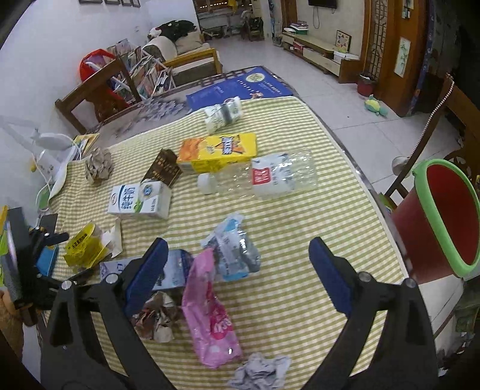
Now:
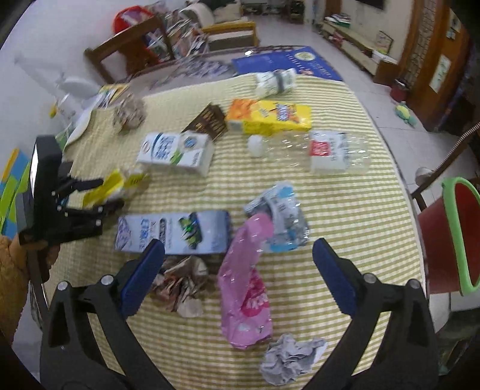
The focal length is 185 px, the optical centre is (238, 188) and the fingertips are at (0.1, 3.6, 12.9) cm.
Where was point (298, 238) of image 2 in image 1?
[247, 265]
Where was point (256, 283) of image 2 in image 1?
[218, 310]
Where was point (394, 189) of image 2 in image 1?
[355, 194]
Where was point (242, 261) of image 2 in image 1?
[197, 292]
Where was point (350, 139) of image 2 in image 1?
[294, 158]
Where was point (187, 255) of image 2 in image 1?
[155, 291]
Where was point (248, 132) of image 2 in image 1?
[199, 171]
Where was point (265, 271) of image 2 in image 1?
[228, 298]
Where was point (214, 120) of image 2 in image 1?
[167, 165]
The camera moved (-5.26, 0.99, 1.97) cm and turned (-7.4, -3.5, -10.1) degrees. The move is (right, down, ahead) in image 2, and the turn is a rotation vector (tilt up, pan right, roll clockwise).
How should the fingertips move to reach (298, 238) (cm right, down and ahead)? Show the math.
Same point in image 1: (247, 265)
Lens distortion: too large to triangulate
Estimated depth ≈ 18.1 cm
Right of the camera ≈ 6.3 cm
Down from the camera ≈ 5.2 cm
From the fingertips = (right, down, depth) − fingertips = (6.3, 5.2, 18.1) − (0.1, 3.6, 12.9) = (6.2, 1.6, 5.2) cm
Is that point where the fingertips would close? no
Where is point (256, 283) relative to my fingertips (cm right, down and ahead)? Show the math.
Same point in image 1: (218, 310)
Lens distortion: too large to triangulate
Estimated depth ≈ 17.6 cm
Right of the camera ≈ 1.8 cm
Down from the camera ≈ 10.1 cm
From the fingertips = (right, down, depth) − fingertips = (1.8, 10.1, 17.6) − (0.1, 3.6, 12.9) = (1.7, 6.5, 4.7) cm
Is that point where the fingertips would close? no
